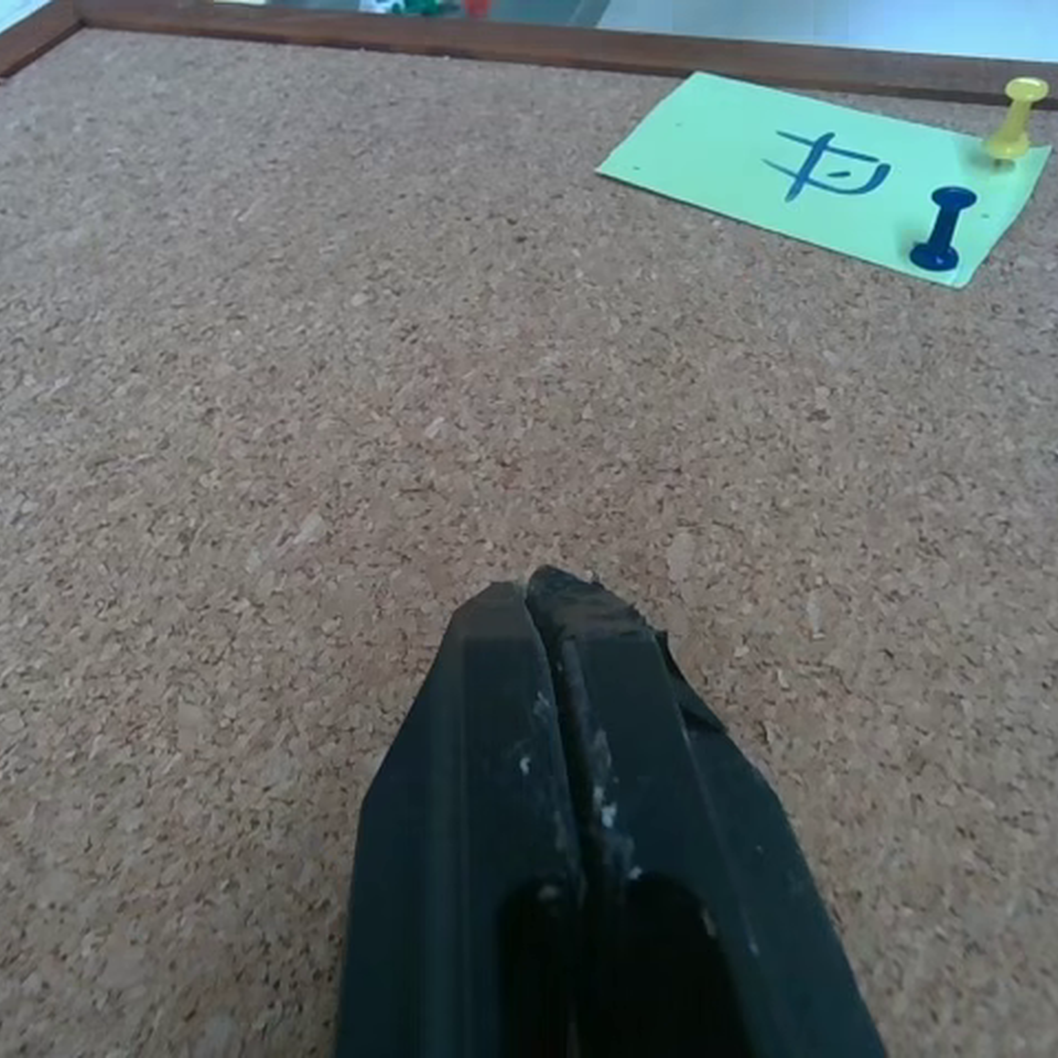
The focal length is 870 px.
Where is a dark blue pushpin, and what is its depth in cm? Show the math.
Location: (946, 228)
Opposite edges: (930, 271), (954, 186)
Size in pixels = √((954 - 930)² + (271 - 186)²) = 88 px
True size ≈ 1.4 cm
Distance from the camera = focal length · true size / size in pixels = 870 · 1.4 / 88 = 13.8 cm
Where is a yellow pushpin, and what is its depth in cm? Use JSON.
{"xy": [1017, 117], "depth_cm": 15.9}
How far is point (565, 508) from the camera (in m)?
0.12
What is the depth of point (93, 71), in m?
0.22
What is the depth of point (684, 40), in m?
0.21
